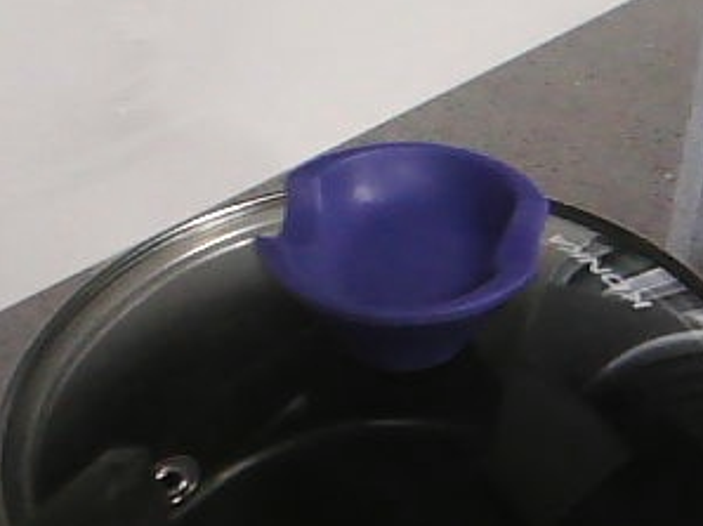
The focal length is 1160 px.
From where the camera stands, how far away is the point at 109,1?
0.481 meters

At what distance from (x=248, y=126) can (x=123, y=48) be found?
0.285 feet

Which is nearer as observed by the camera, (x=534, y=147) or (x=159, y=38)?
(x=159, y=38)

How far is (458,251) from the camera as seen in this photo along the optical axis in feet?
0.782

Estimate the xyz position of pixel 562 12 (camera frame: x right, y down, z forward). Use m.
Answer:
(0.132, -0.157, 0.714)

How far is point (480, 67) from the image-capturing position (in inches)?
26.72

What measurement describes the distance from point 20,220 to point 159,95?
78 mm

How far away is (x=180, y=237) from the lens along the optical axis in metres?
0.312

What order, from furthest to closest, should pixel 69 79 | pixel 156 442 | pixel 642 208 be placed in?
pixel 642 208
pixel 69 79
pixel 156 442

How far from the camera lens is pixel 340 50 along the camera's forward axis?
589 millimetres

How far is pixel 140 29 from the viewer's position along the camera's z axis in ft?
1.632

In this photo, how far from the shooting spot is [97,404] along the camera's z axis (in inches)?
10.81

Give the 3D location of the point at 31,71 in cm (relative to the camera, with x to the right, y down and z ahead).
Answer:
(-12.4, -7.5, 47.1)

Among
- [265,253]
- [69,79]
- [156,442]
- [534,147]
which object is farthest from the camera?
[534,147]

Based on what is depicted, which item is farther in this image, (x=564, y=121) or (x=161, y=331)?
(x=564, y=121)

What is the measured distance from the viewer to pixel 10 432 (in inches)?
10.20

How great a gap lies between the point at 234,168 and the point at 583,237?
305mm

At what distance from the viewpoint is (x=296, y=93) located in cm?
58.0

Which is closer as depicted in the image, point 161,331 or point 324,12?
point 161,331

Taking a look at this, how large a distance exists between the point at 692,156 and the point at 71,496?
546mm

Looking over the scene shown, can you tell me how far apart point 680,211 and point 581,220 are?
0.279 meters

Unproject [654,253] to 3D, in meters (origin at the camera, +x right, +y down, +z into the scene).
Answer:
(0.077, -0.002, 0.289)
